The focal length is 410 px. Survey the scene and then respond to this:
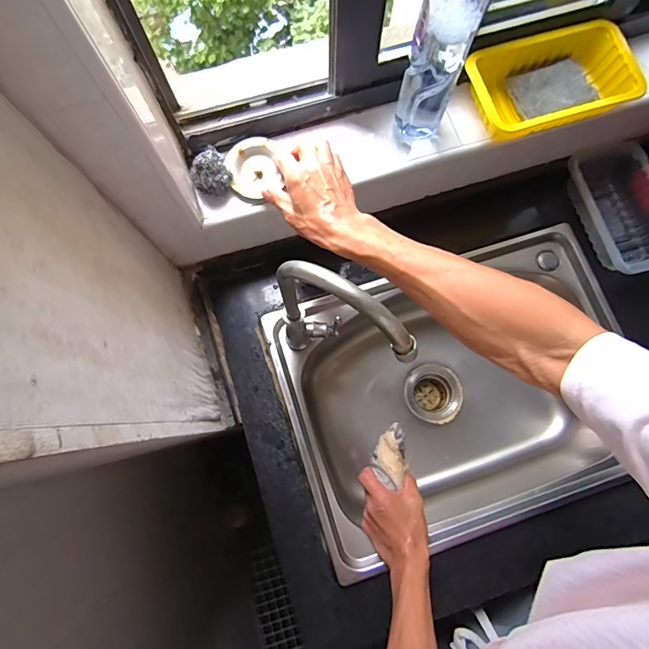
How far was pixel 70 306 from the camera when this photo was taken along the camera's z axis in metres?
0.277

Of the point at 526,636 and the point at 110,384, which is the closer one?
the point at 110,384

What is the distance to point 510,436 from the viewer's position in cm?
76.5

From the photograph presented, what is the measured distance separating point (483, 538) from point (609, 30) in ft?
2.357

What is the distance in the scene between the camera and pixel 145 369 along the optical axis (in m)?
0.370

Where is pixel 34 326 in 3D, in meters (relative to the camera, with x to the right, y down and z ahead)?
(-0.166, 0.001, 0.232)

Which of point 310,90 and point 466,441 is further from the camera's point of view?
point 466,441

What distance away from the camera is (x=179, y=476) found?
1061 millimetres

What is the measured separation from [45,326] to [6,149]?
4.66 inches

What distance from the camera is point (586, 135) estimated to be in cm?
69.9

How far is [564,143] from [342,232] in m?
0.536

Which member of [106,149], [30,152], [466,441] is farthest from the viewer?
[466,441]

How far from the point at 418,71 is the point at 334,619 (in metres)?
0.714

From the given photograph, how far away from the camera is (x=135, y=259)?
43.5 centimetres

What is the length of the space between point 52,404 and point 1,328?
4.9 cm

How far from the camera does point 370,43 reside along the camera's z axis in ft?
1.587

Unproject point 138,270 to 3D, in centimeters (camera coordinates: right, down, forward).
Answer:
(-20.0, -5.8, 43.7)

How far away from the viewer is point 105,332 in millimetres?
317

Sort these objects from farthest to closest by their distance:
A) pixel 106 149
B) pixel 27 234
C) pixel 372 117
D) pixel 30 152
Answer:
1. pixel 372 117
2. pixel 106 149
3. pixel 30 152
4. pixel 27 234

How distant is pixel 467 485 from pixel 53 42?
2.536ft

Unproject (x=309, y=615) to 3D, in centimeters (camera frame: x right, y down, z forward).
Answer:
(-2.1, 40.8, 56.8)

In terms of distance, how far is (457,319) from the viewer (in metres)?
0.385

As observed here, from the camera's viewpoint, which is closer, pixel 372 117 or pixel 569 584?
pixel 569 584
